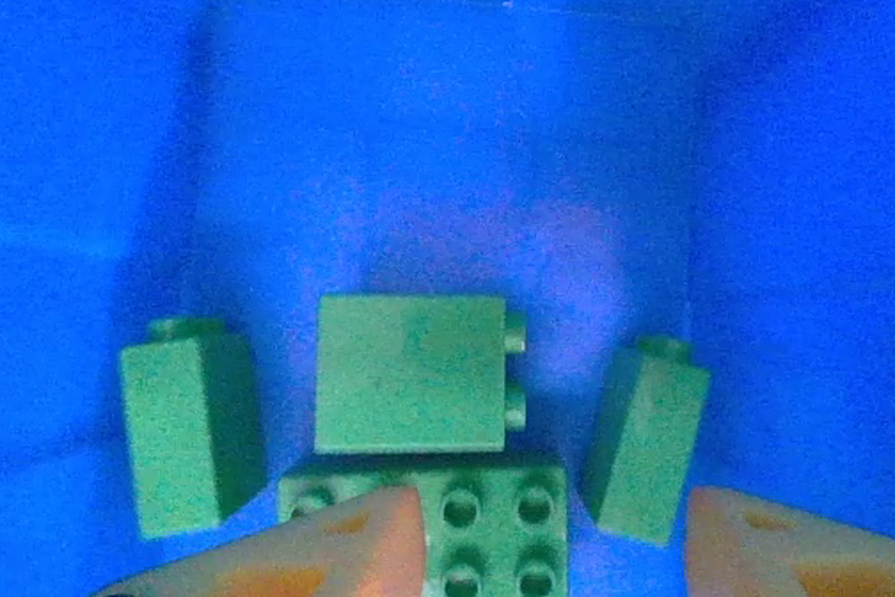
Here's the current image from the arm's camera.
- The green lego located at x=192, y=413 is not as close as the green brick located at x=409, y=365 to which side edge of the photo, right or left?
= right
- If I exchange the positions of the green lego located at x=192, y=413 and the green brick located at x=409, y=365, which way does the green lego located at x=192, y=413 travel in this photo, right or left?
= right
